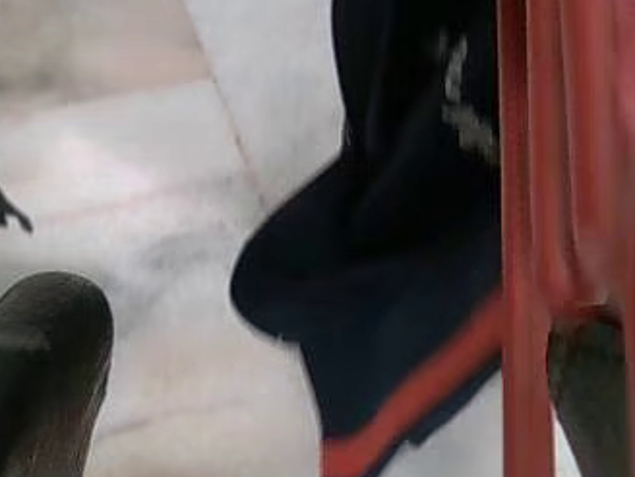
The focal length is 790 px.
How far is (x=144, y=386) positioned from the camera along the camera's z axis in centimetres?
72.8

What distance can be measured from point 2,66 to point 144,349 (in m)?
0.36

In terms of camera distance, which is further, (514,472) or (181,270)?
(181,270)

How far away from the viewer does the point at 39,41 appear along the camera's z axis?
2.756 feet

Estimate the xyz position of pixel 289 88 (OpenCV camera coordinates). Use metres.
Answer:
(-0.030, -0.156, 0.818)

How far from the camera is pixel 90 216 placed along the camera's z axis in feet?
2.56

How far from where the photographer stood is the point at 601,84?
0.10 metres

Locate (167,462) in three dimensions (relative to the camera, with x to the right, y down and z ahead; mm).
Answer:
(-137, 205, 708)

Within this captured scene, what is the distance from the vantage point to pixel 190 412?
721mm

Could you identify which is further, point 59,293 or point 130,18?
point 130,18

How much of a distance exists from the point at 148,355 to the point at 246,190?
0.19 metres

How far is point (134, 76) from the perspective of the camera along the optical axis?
826 mm

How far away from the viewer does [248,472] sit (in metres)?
0.70

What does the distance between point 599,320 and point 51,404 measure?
0.06 metres

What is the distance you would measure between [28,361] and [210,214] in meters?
0.71

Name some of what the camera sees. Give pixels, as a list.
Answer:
- navy garment (409,202)

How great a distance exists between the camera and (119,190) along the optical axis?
0.79 metres
